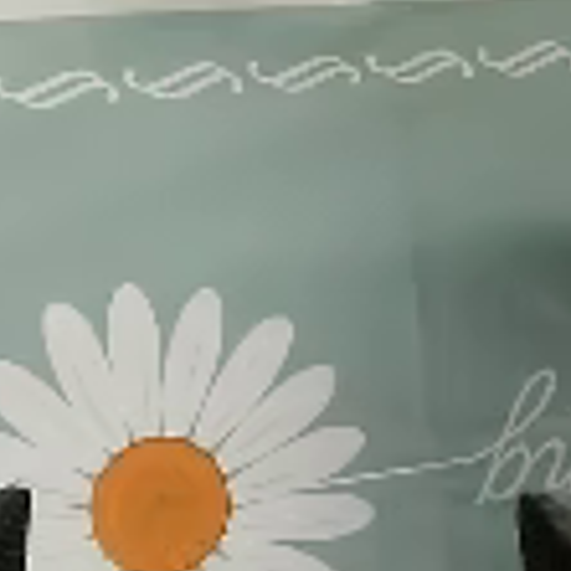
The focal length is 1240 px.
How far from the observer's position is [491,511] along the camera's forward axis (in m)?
0.360

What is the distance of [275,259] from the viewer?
0.344 meters

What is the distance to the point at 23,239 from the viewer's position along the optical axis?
1.061ft

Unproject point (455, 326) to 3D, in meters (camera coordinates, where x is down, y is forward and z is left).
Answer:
(0.012, 0.359, -0.049)

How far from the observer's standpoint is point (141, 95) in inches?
13.18

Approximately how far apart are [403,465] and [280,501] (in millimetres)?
38

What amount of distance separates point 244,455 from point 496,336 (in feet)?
0.274

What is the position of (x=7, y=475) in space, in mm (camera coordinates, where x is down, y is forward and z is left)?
(49, 319, 72)

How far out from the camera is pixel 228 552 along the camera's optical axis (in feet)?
1.103

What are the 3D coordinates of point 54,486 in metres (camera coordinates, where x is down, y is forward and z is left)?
(0.053, 0.323, 0.061)

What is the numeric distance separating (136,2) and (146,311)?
0.272ft

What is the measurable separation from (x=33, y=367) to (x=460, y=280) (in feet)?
0.409

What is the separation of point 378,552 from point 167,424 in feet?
0.236

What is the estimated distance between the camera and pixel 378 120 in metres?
0.355

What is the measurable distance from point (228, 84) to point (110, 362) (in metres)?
0.083

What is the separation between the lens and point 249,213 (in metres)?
0.342

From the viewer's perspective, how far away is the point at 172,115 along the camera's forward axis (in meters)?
0.337

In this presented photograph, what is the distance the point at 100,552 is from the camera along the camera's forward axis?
326mm
